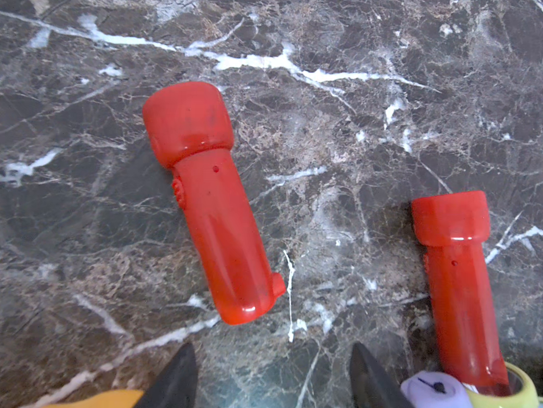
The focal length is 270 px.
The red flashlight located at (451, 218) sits 17.8 cm from the camera.
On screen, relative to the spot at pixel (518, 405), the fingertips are higher.
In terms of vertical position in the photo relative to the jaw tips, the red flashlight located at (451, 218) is further up.
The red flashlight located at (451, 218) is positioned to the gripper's right.
